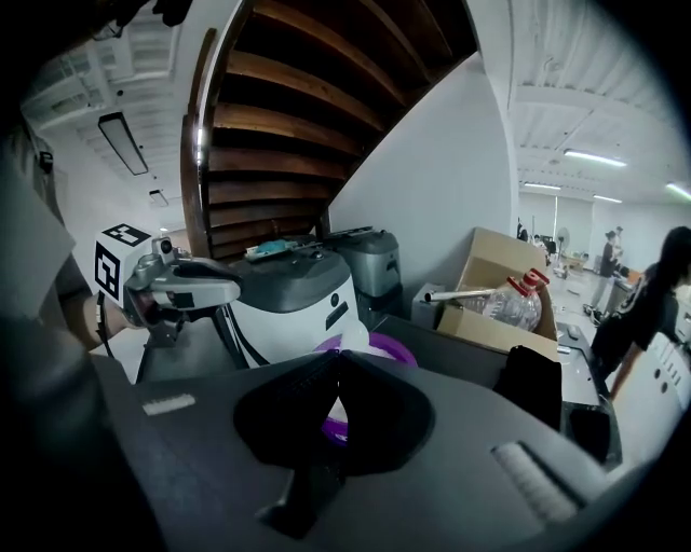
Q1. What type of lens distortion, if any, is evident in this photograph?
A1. Strong fisheye distortion

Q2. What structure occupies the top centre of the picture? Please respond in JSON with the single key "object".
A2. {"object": "wooden staircase"}

Q3. What's the depth to the bowl located at <382, 345>? A rough figure will do.
A3. 271 mm

Q4. How far is the bowl located at <382, 345> from pixel <448, 225>? A rough figure will do.
A4. 1211 mm

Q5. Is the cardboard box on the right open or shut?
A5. Open

